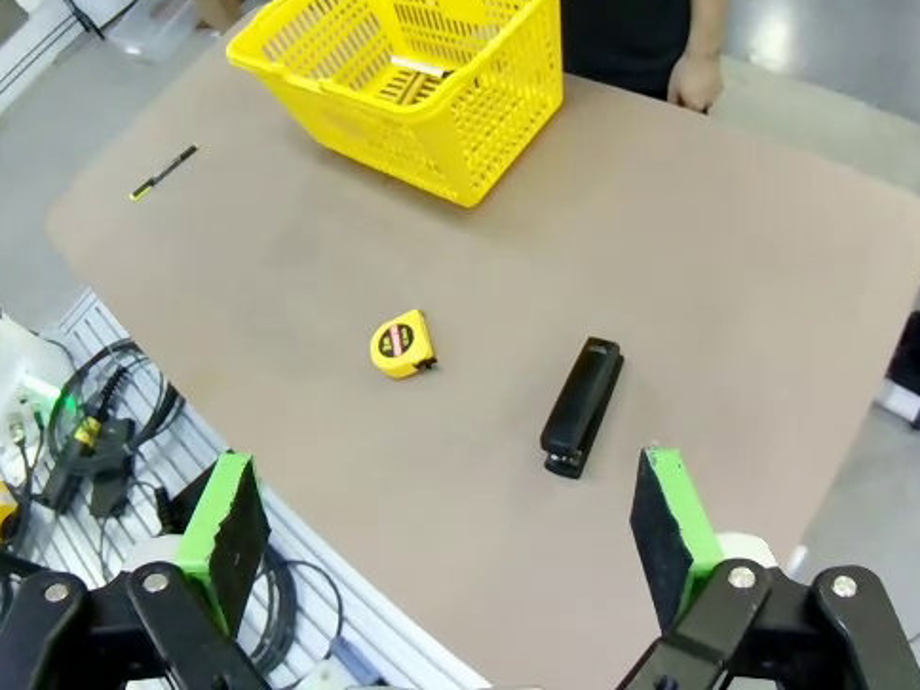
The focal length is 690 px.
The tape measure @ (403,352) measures 60 millimetres across.
